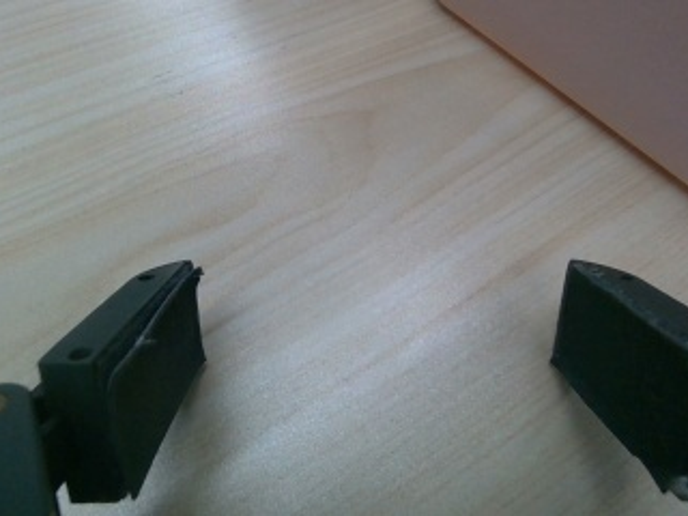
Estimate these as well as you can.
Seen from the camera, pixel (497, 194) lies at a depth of 5 inches.
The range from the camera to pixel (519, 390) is 4 inches.
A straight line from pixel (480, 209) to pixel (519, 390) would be 2 inches long.
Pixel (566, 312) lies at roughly 3 inches from the camera.
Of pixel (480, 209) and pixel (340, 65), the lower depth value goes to pixel (480, 209).
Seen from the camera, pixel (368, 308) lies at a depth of 4 inches.
